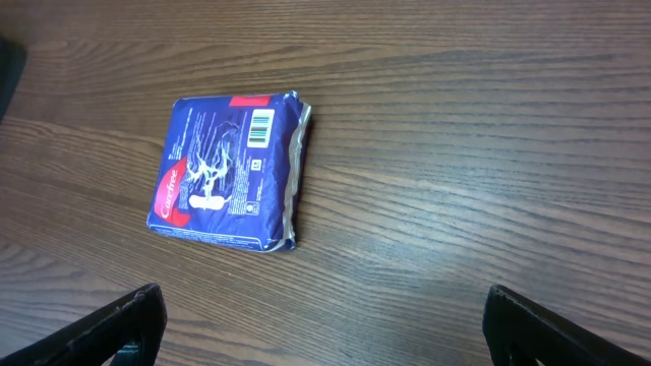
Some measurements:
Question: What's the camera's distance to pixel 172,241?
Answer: Somewhere near 33.8 centimetres.

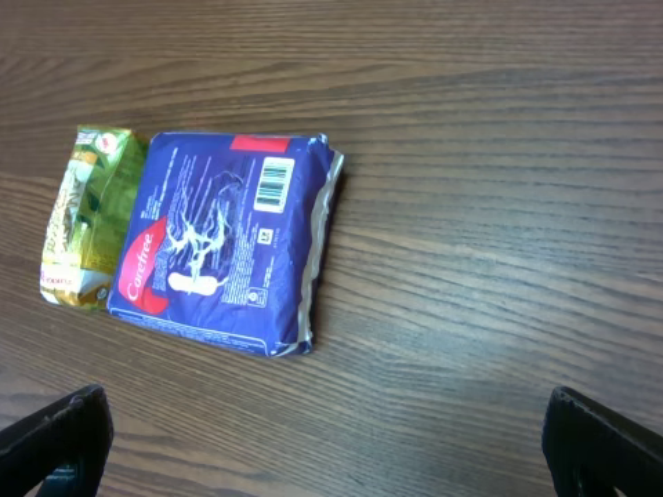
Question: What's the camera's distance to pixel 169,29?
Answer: Somewhere near 38.7 centimetres.

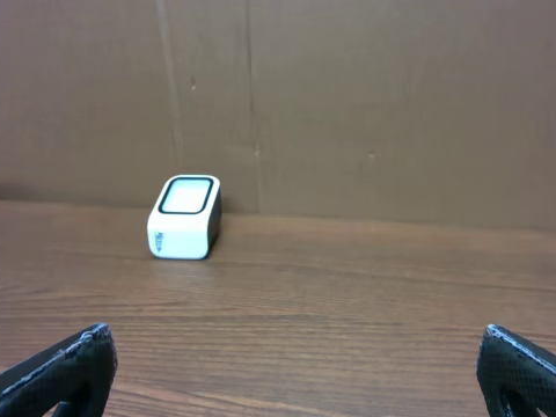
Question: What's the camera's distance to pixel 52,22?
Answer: Somewhere near 63.6 centimetres.

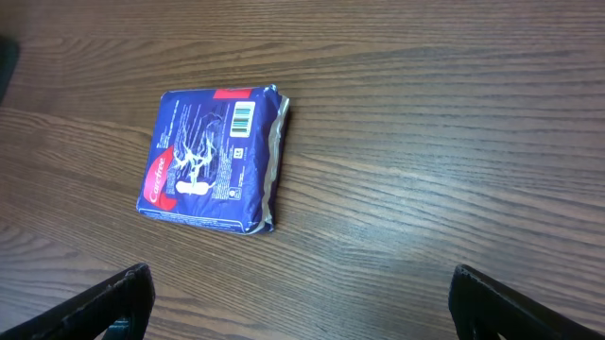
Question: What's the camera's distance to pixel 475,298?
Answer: Somewhere near 8.1 centimetres.

